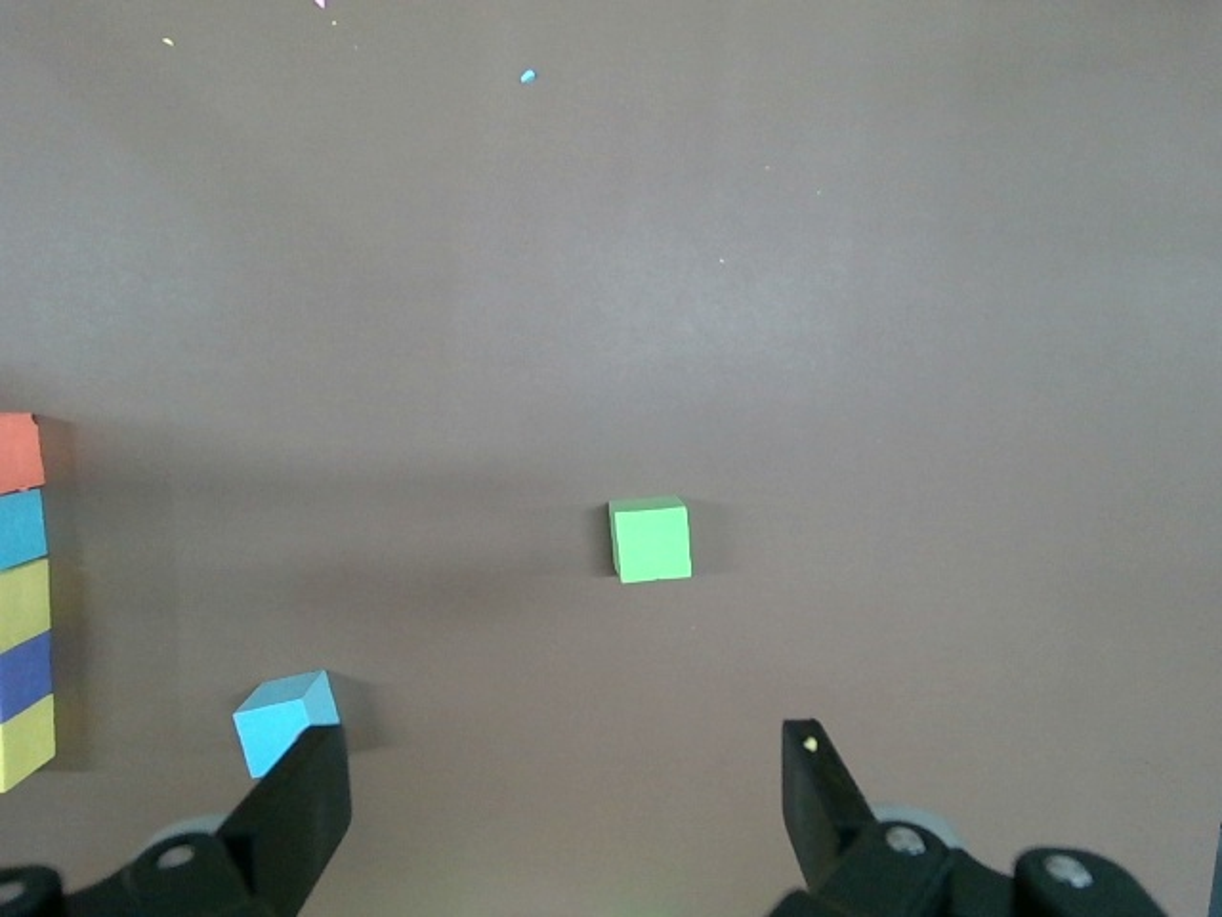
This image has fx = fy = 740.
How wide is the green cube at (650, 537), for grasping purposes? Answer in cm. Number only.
6.4
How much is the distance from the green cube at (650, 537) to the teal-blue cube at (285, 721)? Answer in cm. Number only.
33.4
